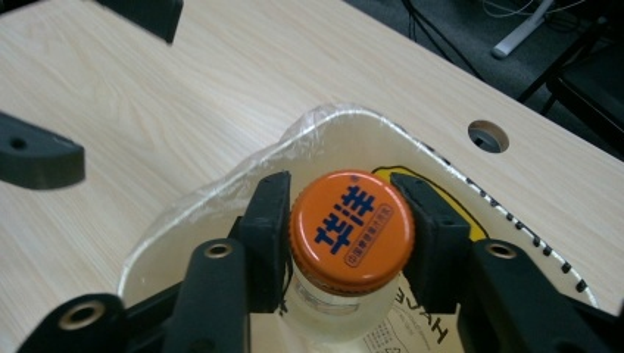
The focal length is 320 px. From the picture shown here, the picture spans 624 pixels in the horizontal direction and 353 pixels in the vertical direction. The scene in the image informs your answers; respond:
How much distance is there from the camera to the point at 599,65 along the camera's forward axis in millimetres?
813

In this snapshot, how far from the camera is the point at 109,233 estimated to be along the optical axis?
0.275 meters

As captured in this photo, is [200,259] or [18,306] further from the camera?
[18,306]

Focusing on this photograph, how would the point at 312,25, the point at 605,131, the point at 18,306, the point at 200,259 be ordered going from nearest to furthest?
1. the point at 200,259
2. the point at 18,306
3. the point at 312,25
4. the point at 605,131

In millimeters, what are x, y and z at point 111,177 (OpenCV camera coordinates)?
(-190, 1, 302)

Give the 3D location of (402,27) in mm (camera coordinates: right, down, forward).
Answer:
(429, -702, 1499)

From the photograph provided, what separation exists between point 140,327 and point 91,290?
0.245 meters

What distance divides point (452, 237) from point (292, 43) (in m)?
0.408

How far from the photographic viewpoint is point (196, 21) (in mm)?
432

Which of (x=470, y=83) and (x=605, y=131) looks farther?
(x=605, y=131)

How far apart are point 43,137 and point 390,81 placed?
387 mm

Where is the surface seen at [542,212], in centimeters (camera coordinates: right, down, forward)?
(24.1, 3.8, 33.1)

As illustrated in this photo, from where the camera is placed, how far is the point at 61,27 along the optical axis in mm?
402

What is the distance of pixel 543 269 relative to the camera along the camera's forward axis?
145 mm

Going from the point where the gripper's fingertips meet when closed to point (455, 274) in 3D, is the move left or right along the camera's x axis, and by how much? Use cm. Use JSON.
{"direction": "right", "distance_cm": 2.5}

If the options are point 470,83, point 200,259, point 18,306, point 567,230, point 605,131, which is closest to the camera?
point 200,259

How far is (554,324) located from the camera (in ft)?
0.161

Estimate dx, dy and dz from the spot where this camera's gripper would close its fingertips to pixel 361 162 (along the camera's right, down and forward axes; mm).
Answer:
(22, -15, 87)

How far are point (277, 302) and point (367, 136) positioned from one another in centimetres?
13.0

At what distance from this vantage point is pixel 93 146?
12.50 inches

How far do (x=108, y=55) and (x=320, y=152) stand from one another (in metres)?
0.350

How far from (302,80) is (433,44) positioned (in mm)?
1300

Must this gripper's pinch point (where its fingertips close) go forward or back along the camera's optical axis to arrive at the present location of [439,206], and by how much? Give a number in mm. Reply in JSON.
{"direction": "back", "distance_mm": 33}

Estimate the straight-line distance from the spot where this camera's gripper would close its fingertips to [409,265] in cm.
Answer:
3.7

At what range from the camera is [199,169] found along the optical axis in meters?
0.316

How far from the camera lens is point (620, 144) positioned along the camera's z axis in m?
0.764

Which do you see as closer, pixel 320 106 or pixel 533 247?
pixel 533 247
